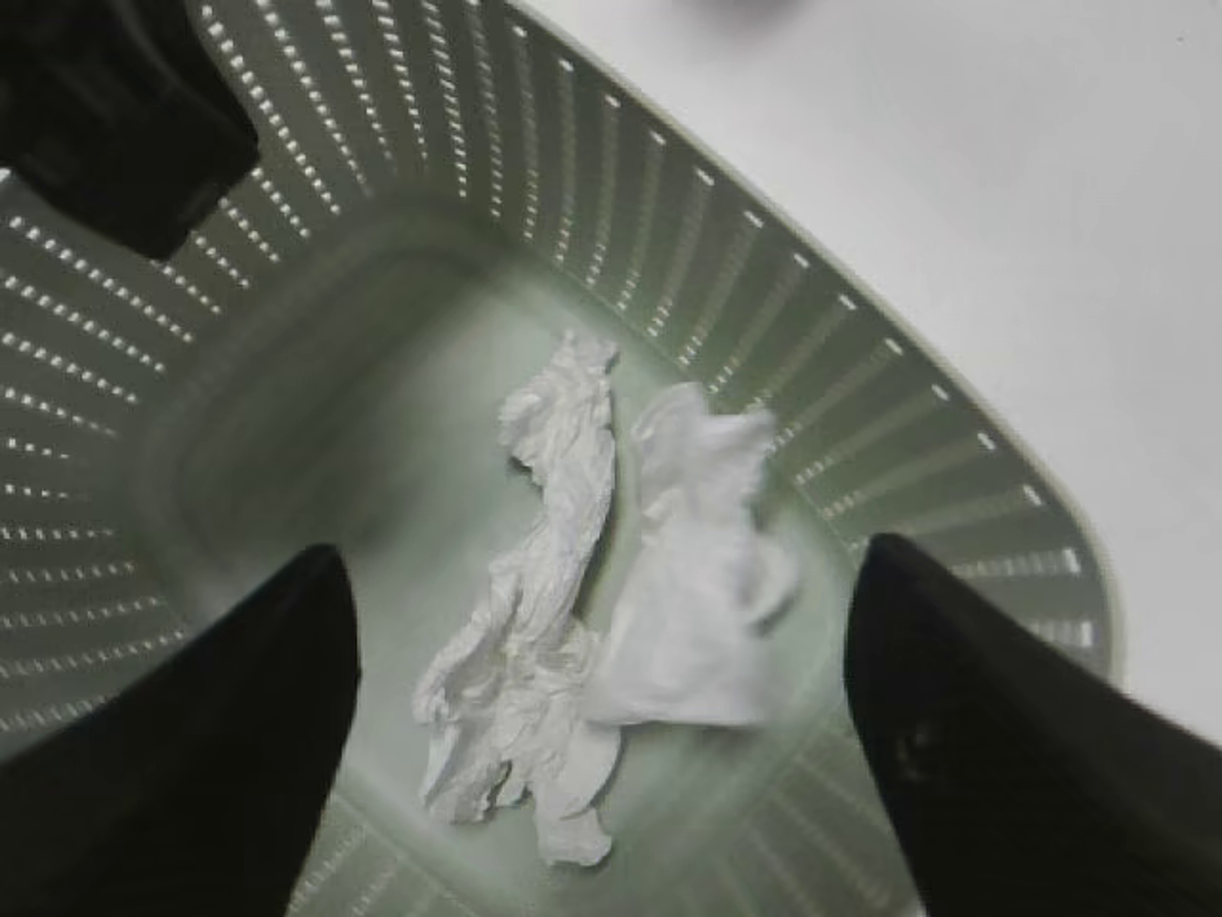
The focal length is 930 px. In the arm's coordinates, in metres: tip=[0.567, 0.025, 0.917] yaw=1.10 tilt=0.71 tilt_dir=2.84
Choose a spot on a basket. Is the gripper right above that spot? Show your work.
Basket: at (289, 440)
Where the gripper would land: (662, 650)
Gap right in the image ≈ -0.105 m
Gap up in the image ≈ 0.060 m
Image right, in the arm's axes = (cos(yaw), sin(yaw)) = (cos(1.10), sin(1.10)) = (0.454, 0.891)
Image up, in the arm's axes = (-sin(yaw), cos(yaw)) = (-0.891, 0.454)
Move = gap right × image right + gap up × image up = -0.105 × (0.454, 0.891) + 0.060 × (-0.891, 0.454) = (-0.101, -0.066) m
Goal = tip + move = (0.567, 0.025) + (-0.101, -0.066) = (0.466, -0.041) m
Length of the move = √((-0.101)² + (-0.066)²) = 0.121 m
Lined up (within 0.02 m)? 0.121 ≥ 0.02, so no
